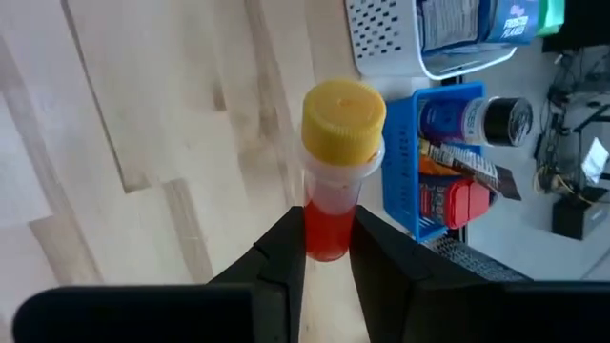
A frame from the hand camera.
the yellow cap at column 343, row 118 distance from lens - 2.3 inches.
the spot at column 270, row 167 depth - 11.0 inches.
Euclidean the yellow cap at column 343, row 118–the spot at column 147, row 109 - 8.1 inches.
the spot at column 147, row 109 depth value - 8.7 inches.
